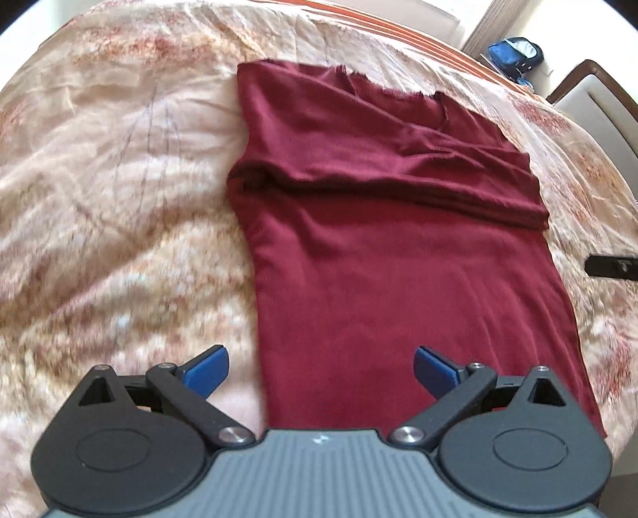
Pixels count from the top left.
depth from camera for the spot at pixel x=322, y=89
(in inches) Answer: ~11.1in
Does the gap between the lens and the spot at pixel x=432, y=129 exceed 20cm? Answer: yes
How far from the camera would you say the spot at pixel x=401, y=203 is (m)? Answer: ~0.268m
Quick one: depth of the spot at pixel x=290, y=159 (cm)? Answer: ~23.7cm
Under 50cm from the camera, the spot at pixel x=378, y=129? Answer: yes
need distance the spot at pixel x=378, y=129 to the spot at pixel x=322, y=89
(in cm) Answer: ~7.7cm
